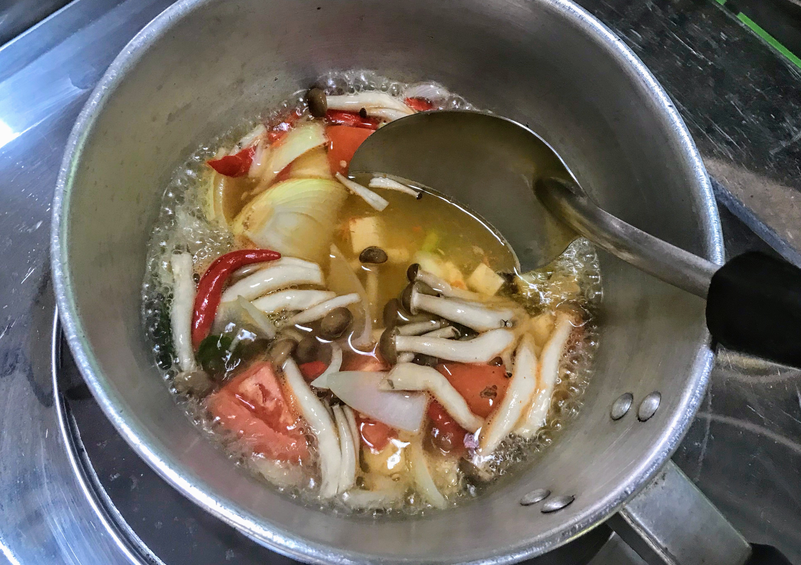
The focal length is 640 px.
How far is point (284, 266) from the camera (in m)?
0.247
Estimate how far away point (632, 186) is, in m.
0.232
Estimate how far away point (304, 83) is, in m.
0.281
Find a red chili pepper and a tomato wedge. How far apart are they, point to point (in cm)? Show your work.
Red chili pepper: at (217, 284), depth: about 23.9 cm
Tomato wedge: at (259, 414), depth: about 22.9 cm
Offset in the image plane: about 5.0 cm
Depth offset = 23.9 - 22.9 = 1.0 cm
Total distance = sqrt(offset in the image plane^2 + depth offset^2) = sqrt(5.0^2 + 1.0^2) = 5.1 cm
